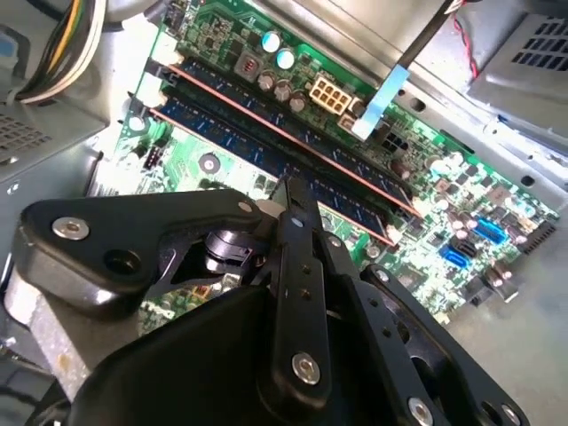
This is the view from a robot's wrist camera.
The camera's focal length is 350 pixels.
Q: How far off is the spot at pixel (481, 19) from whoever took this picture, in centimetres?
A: 17.3 centimetres
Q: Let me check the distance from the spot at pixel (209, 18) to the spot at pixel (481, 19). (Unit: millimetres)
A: 134 millimetres
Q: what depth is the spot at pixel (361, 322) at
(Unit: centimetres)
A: 8.3 centimetres
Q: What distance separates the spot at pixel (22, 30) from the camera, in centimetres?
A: 17.6 centimetres
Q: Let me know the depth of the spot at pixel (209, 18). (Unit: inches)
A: 6.4 inches
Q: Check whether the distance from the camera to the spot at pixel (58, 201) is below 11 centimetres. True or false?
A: true
